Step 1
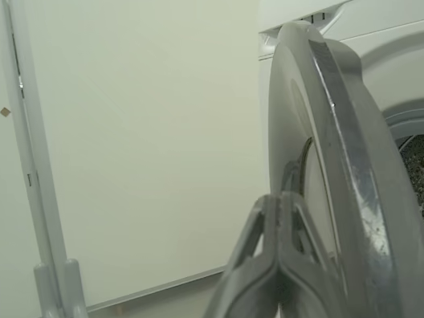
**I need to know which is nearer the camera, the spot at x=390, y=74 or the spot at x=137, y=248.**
The nearer one is the spot at x=390, y=74.

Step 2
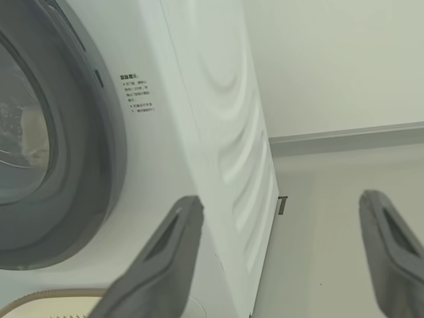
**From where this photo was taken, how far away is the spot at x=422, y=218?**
0.81 m or so.

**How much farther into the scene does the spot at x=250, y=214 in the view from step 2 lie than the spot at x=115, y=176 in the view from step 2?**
0.22 m behind.

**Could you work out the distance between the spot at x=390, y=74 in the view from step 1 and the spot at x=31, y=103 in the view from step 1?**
Somewhere around 1.08 m.

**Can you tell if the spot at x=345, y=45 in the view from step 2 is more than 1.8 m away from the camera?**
no

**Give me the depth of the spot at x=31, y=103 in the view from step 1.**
I'd estimate 1.20 m.

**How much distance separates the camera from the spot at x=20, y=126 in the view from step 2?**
0.61 m from the camera.

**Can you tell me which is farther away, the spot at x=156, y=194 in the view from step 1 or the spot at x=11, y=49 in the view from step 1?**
The spot at x=156, y=194 in the view from step 1 is further away.

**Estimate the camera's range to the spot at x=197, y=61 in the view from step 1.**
The depth is 1.32 m.

